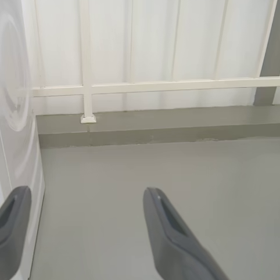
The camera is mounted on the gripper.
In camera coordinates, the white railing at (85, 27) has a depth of 1.078 metres.
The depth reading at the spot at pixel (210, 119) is 1.298 metres.
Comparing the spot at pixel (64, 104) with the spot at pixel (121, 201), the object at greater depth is the spot at pixel (64, 104).
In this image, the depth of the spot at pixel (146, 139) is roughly 1.217 metres.
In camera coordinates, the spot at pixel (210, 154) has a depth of 1.149 metres.
